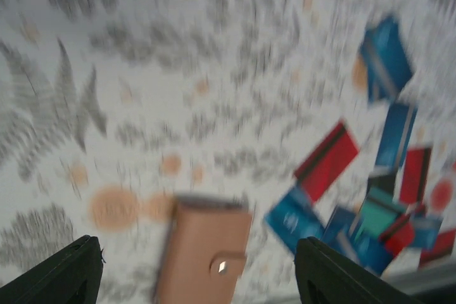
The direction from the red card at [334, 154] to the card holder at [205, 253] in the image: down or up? Down
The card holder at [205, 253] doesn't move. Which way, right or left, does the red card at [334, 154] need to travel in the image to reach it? Left
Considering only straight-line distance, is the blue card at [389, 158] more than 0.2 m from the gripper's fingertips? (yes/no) Yes
